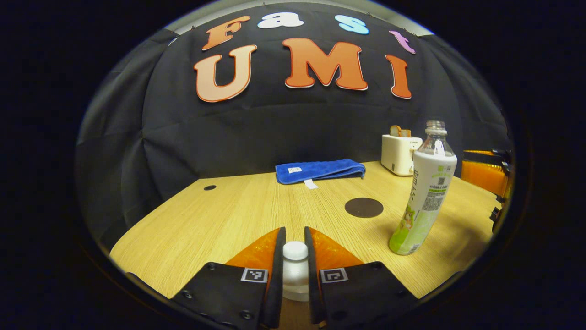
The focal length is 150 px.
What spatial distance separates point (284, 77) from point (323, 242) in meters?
0.617

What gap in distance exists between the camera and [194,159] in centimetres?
60.4

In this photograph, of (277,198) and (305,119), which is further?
(305,119)

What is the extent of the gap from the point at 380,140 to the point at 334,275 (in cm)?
67.1

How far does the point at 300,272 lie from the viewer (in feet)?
0.267

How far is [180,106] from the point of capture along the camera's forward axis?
18.72 inches

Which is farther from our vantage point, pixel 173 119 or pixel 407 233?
pixel 173 119

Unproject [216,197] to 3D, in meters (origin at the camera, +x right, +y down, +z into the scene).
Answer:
(-0.265, 0.116, 0.448)

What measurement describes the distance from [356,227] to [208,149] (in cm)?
67.0

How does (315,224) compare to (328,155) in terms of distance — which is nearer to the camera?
(315,224)

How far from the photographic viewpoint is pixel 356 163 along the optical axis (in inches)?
21.01

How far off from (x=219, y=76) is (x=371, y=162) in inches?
32.60

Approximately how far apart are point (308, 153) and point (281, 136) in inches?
5.61

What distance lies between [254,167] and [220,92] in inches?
16.63

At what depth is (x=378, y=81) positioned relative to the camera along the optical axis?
46.2 centimetres

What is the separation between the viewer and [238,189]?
0.521 m

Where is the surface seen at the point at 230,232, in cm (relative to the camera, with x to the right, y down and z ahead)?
(-13.5, 15.6, 26.7)

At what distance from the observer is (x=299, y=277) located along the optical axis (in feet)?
0.251

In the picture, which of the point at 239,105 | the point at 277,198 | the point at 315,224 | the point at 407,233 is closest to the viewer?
the point at 407,233

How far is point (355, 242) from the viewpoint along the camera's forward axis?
20.8cm

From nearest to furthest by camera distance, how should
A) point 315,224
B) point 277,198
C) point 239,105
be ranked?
point 315,224 < point 277,198 < point 239,105

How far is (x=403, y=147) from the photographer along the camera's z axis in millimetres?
407

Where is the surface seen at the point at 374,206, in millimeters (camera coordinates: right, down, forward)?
(197, 106, 305)
